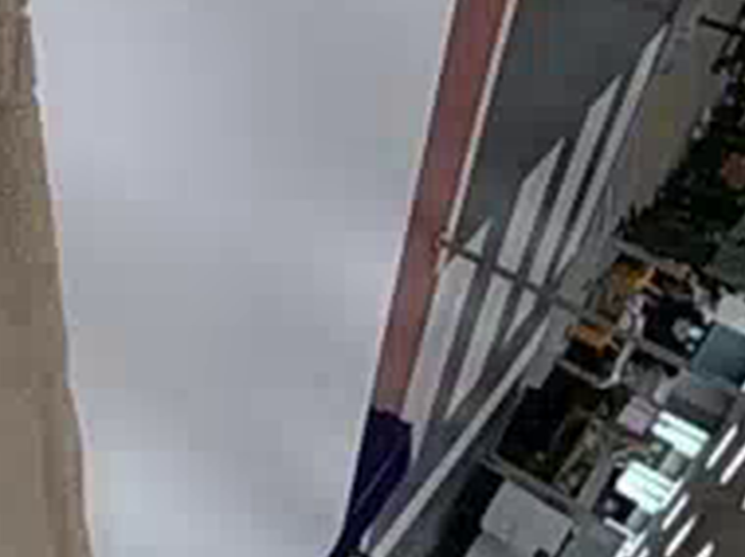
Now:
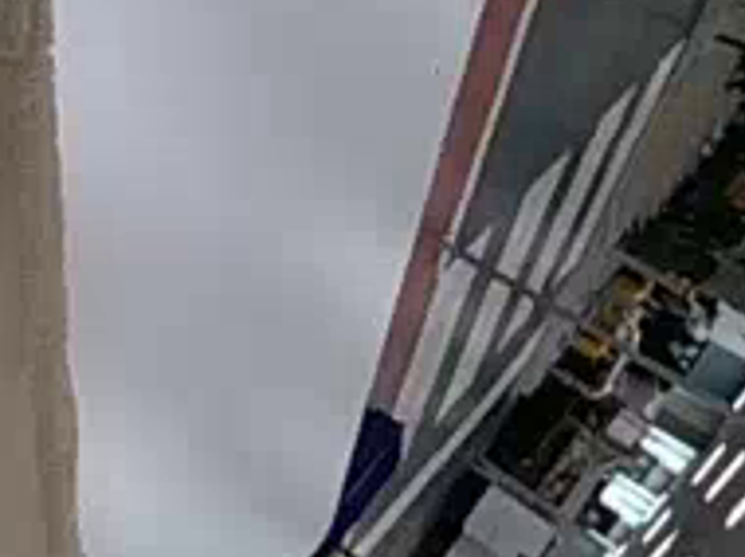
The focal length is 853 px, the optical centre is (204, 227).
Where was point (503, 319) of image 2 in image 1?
[507, 314]
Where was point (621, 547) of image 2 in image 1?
[640, 535]
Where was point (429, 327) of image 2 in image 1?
[432, 325]
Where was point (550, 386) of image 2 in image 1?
[558, 378]
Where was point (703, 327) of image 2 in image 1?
[707, 309]
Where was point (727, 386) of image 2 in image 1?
[734, 367]
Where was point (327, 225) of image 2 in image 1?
[315, 232]
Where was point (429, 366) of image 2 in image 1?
[434, 364]
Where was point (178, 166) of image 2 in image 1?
[165, 185]
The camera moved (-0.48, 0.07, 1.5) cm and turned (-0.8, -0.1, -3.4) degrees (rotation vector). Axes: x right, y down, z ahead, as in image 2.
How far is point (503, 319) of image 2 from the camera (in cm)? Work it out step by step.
Match in image 1: (507, 314)
Lens distortion: small
Without the rotation = (507, 314) rotated by (0.8, 0.1, 3.4) degrees = (503, 320)
Parallax in y = 320 - 319 = 1 px, too small to triangulate
Depth: about 619.0 cm
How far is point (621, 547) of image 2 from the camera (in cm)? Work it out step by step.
Match in image 1: (640, 535)
Lens distortion: small
Without the rotation = (640, 535) rotated by (0.8, 0.1, 3.4) degrees = (621, 547)
Parallax in x = 621 - 621 = 0 px, too small to triangulate
Depth: about 851.4 cm
